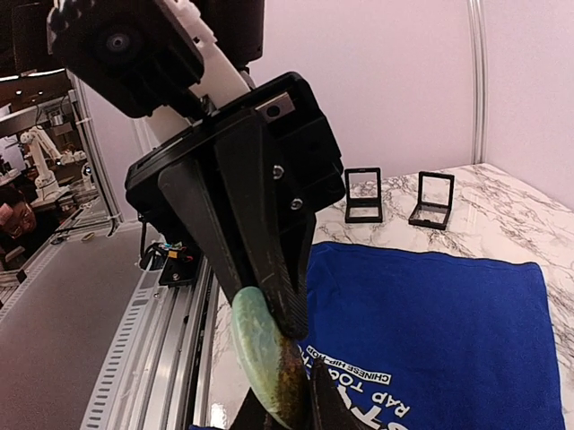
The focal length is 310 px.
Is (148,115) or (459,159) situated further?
(459,159)

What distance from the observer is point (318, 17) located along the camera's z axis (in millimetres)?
581

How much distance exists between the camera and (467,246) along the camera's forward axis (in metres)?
0.43

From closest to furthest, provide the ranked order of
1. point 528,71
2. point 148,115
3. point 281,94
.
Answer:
point 148,115 < point 281,94 < point 528,71

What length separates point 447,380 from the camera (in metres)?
0.24

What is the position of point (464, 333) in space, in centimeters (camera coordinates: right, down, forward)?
(19.7, 13.5, 28.6)

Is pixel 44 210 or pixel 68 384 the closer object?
pixel 68 384

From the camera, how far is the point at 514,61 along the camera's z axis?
1.719 ft

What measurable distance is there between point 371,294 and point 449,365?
0.464ft

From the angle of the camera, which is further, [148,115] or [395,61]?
[395,61]

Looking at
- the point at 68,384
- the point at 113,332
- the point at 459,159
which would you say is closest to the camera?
the point at 68,384

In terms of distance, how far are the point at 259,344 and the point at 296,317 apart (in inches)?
0.77

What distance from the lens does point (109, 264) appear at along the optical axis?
565 millimetres

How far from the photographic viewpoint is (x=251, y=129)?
4.41 inches

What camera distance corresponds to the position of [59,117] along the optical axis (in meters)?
0.73

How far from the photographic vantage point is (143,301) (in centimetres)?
44.6

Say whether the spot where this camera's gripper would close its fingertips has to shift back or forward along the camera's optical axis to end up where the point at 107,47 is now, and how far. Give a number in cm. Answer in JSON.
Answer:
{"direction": "back", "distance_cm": 2.2}

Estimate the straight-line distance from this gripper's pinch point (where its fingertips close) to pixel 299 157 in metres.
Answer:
0.09

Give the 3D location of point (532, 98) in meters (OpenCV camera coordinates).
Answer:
(0.554, -0.263, 0.506)

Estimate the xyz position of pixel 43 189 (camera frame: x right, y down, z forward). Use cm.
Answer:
(-103.4, -10.3, 100.4)

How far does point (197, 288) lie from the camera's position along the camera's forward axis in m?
0.47

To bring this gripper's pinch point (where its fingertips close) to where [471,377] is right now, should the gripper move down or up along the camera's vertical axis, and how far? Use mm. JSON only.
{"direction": "down", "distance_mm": 110}

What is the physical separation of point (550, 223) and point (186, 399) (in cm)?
65.1

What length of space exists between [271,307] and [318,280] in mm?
326

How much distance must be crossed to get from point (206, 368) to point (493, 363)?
1.058ft

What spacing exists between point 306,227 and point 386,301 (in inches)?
10.65

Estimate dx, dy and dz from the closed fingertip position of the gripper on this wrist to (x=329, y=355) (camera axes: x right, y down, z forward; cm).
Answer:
(4.3, 9.8, 20.8)
